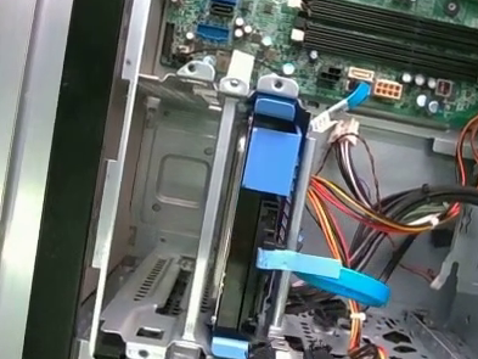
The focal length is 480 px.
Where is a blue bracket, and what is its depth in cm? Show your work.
Pixel: (324, 273)
Edge pixels: (258, 250), (388, 295)
Size in the image = sqrt((388 - 258)^2 + (295 - 250)^2) = 138 px
Real size: about 6.1 cm
Distance from the camera = focal length * real size / size in the image = 480 * 6.1 / 138 = 21.2 cm
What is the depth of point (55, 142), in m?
0.19
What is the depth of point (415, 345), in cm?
32.5
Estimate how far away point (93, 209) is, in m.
0.19
